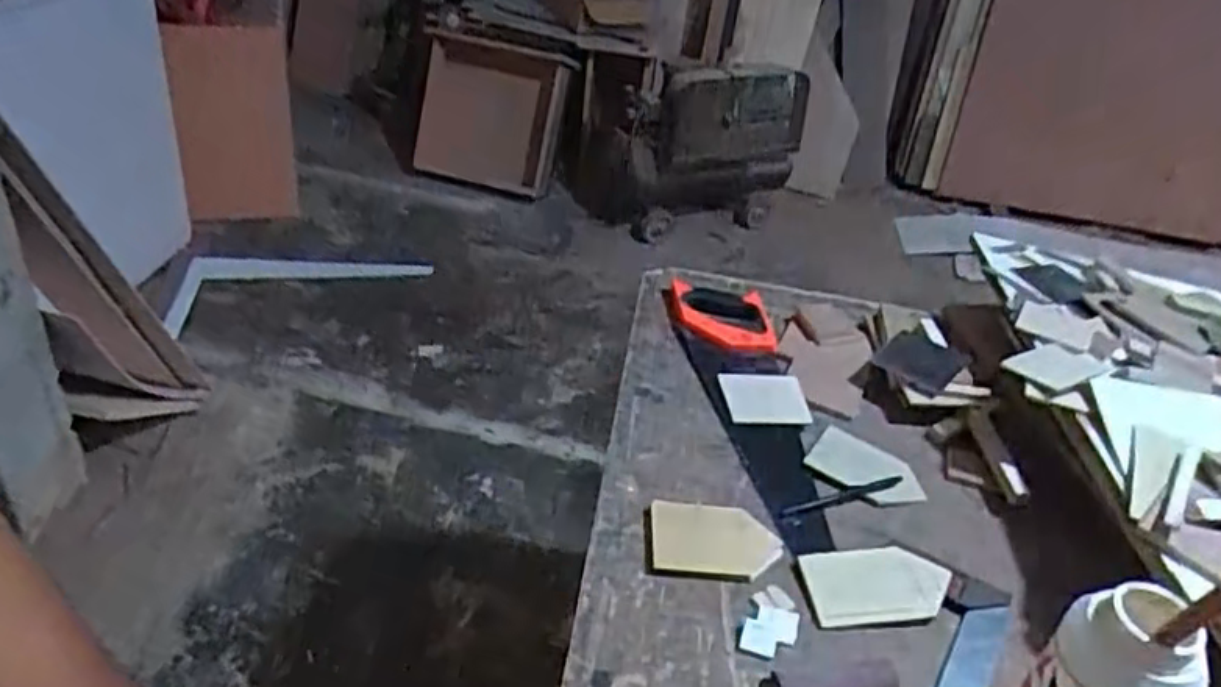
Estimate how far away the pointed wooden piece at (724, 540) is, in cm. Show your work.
Edge pixels: (649, 532), (784, 545)
True size ≈ 13.0 cm
Size in pixels = √((784 − 649)² + (545 − 532)²) = 136 px
Focal length ≈ 910 px
Depth = focal length × true size ÷ size in pixels = 910 × 13.0 ÷ 136 = 87.0 cm
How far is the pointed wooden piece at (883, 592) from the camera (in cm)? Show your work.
Edge pixels: (805, 588), (952, 575)
True size ≈ 13.8 cm
Size in pixels = √((952 − 805)² + (588 − 575)²) = 148 px
Depth = focal length × true size ÷ size in pixels = 910 × 13.8 ÷ 148 = 84.9 cm
